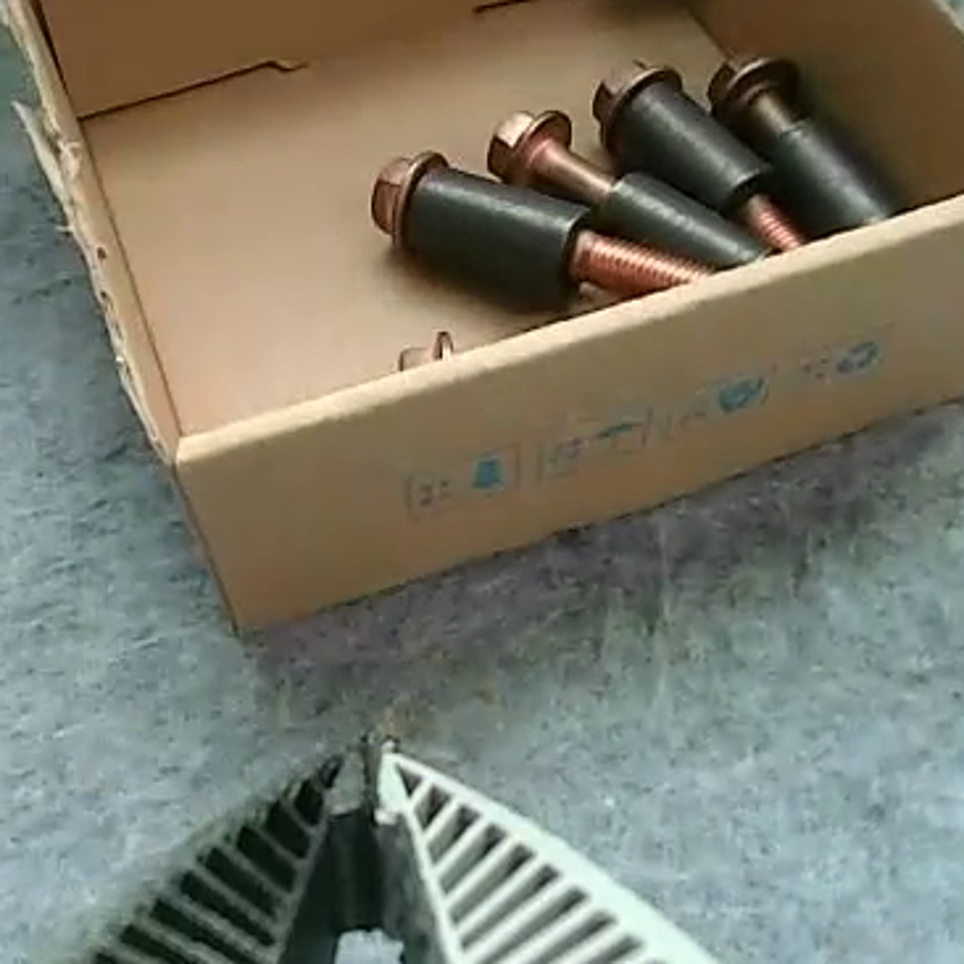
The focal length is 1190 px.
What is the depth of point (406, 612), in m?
0.207
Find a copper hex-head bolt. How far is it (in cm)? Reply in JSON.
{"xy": [517, 241], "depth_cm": 22.8}
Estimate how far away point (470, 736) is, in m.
0.194
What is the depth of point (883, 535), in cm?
20.9
